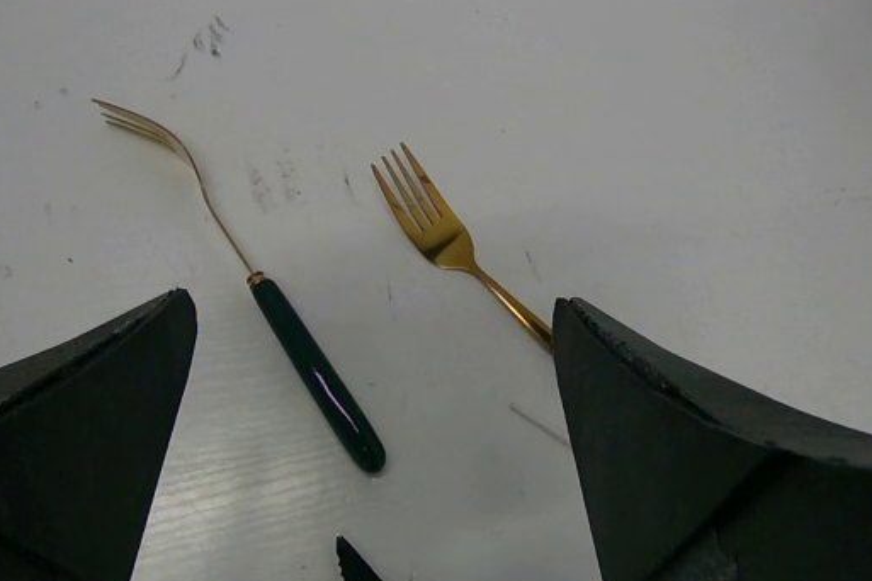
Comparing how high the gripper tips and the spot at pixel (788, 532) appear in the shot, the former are higher.
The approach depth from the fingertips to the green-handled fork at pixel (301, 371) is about 4 cm.
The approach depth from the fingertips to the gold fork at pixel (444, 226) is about 10 cm.
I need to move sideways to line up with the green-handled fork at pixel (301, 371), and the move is 3 cm left.
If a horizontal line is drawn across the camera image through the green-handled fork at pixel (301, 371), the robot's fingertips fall above it.
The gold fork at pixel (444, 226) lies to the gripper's right.
